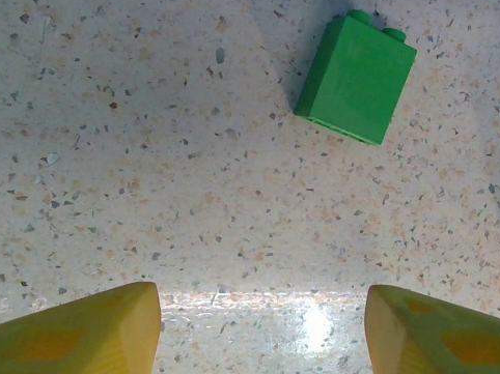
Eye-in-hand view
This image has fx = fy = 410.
The loose green lego is roughly 1.3 in across.
